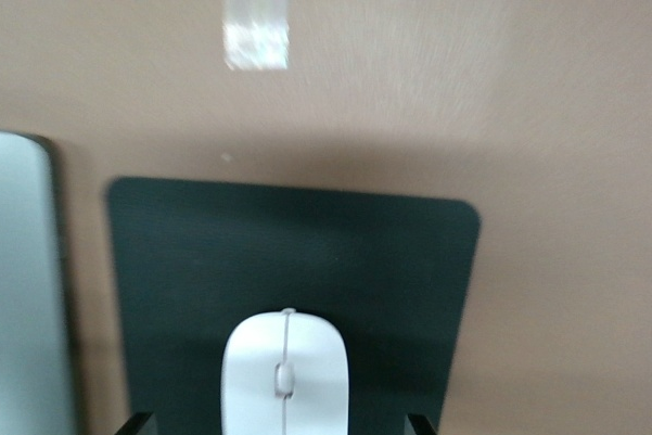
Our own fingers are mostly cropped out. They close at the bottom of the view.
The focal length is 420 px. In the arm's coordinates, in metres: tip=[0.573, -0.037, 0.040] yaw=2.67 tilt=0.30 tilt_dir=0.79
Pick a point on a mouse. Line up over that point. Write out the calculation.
Mouse: pixel (284, 376)
Going straight down, the gripper lands at: (293, 368)
Gap right in the picture ≈ -0.004 m
Gap up in the picture ≈ -0.004 m
Picture right, in the arm's axes = (cos(yaw), sin(yaw)) = (cos(2.67), sin(2.67)) = (-0.891, 0.454)
Picture up, in the arm's axes = (-sin(yaw), cos(yaw)) = (-0.454, -0.891)
Move = gap right · picture right + gap up · picture up = -0.004 · (-0.891, 0.454) + (-0.004) · (-0.454, -0.891) = (0.005, 0.002) m
Target = tip + move = (0.573, -0.037) + (0.005, 0.002) = (0.578, -0.035) m
Distance to move = √(0.005² + 0.002²) = 0.005 m
Lined up already (within 0.02 m)? 0.005 < 0.02, so yes
